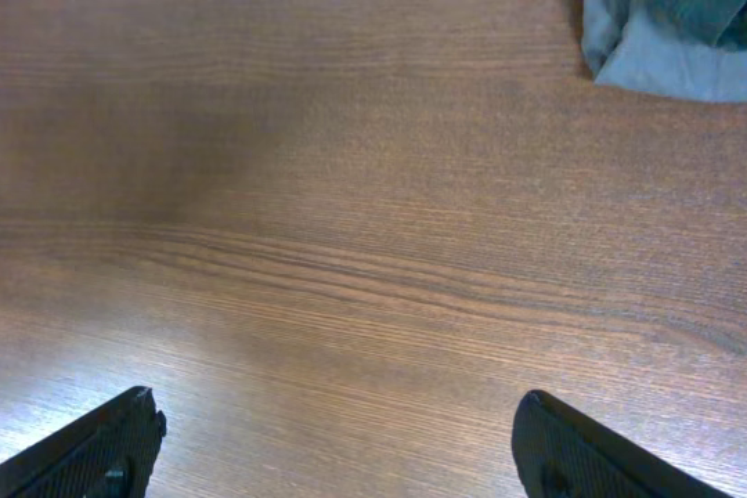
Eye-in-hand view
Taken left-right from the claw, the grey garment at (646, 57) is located 18.5 centimeters to the right.
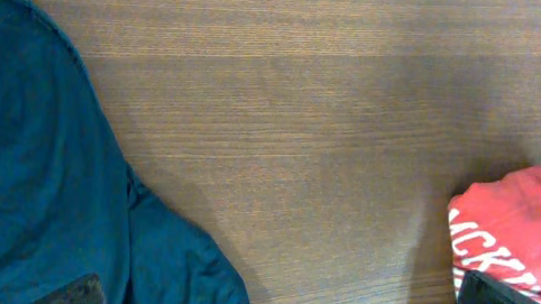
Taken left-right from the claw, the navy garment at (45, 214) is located 20.2 centimeters to the left.
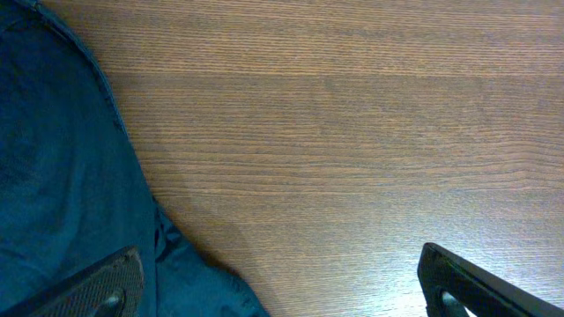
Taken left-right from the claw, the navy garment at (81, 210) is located 14.8 centimeters to the left.
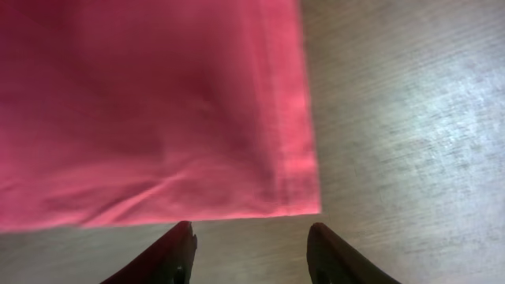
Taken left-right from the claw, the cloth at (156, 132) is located 4.2 centimeters to the left.
